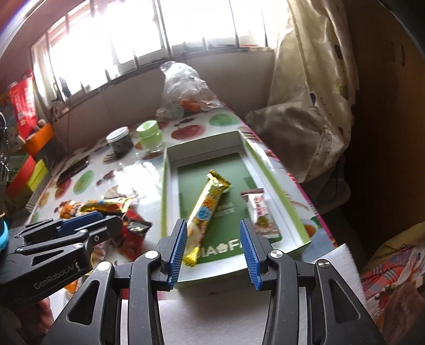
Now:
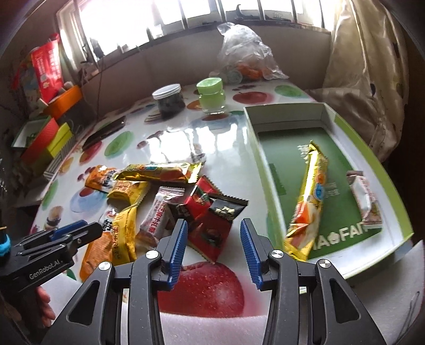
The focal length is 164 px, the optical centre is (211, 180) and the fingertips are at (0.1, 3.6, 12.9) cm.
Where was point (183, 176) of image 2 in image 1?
[119, 208]
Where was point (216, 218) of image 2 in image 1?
[131, 234]
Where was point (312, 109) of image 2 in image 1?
[227, 138]
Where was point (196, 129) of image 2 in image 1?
[137, 168]
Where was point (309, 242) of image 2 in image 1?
[193, 252]
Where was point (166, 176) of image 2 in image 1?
[110, 208]
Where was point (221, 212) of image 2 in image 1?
[134, 231]
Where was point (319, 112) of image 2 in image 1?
[234, 139]
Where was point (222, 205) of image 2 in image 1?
[136, 226]
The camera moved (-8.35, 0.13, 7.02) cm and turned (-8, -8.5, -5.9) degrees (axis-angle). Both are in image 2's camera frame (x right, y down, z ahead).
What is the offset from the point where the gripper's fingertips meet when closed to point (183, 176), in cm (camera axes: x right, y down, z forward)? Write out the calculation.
Same point in image 1: (119, 208)
Lens distortion: too large to triangulate
Estimated depth: about 18.4 cm
Right of the camera = (x - centre x) * depth / focal length = (183 - 211) * 18.4 / 164 = -3.1 cm
Down from the camera = (y - centre y) * depth / focal length = (176 - 180) * 18.4 / 164 = -0.4 cm
Offset = (right, down, depth) - fingertips = (-3.1, -0.4, 18.4) - (0.1, 3.6, 12.9) = (-3.2, -4.0, 5.5) cm
Between the fingers? no
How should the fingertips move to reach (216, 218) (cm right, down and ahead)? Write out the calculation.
Same point in image 1: (131, 234)
Lens distortion: too large to triangulate
Estimated depth: about 13.5 cm
Right of the camera = (x - centre x) * depth / focal length = (216 - 211) * 13.5 / 164 = 0.4 cm
Down from the camera = (y - centre y) * depth / focal length = (218 - 180) * 13.5 / 164 = 3.1 cm
Offset = (right, down, depth) - fingertips = (0.4, 3.1, 13.5) - (0.1, 3.6, 12.9) = (0.3, -0.5, 0.6) cm
Between the fingers? maybe
